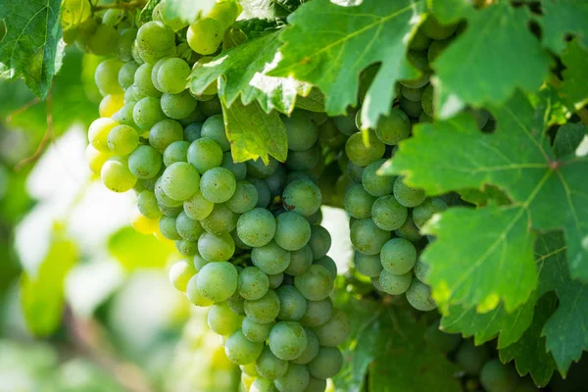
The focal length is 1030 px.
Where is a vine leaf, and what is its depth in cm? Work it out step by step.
Pixel: (250, 76)
Edge pixels: (195, 70), (311, 87)
Size in the image = √((311 − 195)² + (87 − 70)²) = 117 px
True size ≈ 4.3 cm
Distance = focal length × true size ÷ size in the image = 1030 × 4.3 ÷ 117 = 37.9 cm
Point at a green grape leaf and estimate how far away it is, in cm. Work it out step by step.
Pixel: (521, 313)
Edge pixels: (464, 335), (563, 255)
Size in the image = √((563 − 464)² + (335 − 255)²) = 127 px
True size ≈ 4.6 cm
Distance = focal length × true size ÷ size in the image = 1030 × 4.6 ÷ 127 = 37.3 cm
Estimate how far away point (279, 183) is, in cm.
42.1
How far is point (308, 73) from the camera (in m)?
0.362
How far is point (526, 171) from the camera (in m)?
0.342
